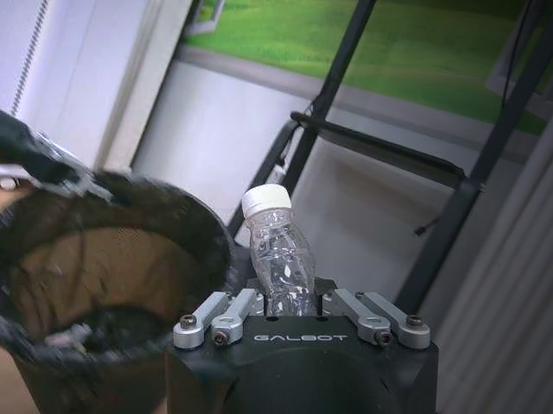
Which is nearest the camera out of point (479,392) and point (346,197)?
point (479,392)
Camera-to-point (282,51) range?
53.2 in
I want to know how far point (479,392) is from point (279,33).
54.1 in
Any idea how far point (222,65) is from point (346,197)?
33.4 in
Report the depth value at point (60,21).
40.1 in
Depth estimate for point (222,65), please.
59.6 in
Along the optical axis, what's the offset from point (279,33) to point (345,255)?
-7.9 in
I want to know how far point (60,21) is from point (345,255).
46.0 in
